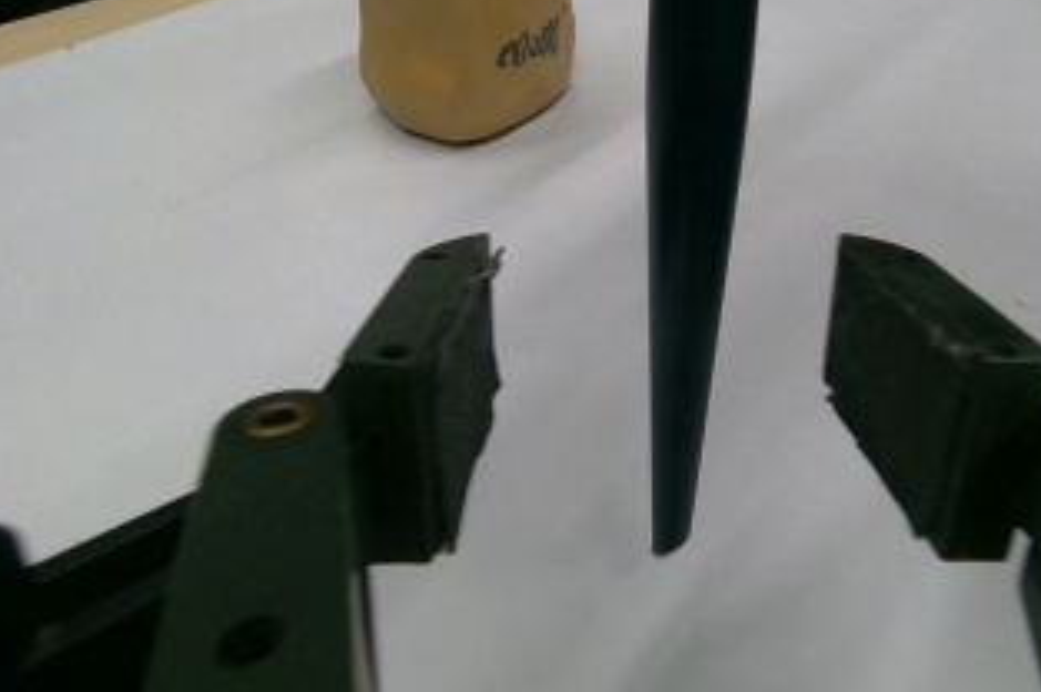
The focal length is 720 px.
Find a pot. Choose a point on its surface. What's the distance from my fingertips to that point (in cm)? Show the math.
Where the fingertips would meet: at (679, 305), depth ≈ 11.2 cm
Pot: at (463, 21), depth ≈ 23.8 cm
Ahead = object depth − fingertip depth = 23.8 − 11.2 = 12.6 cm
Right of the fingertips ≈ -6.0 cm
Down from the fingertips ≈ -9.2 cm
Straight-line distance = √(ahead² + right² + down²) = √(12.6² + (-6.0)² + (-9.2)²) = 16.7 cm
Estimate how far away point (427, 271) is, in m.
0.096
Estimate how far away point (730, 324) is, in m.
0.211
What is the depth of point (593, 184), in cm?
25.7
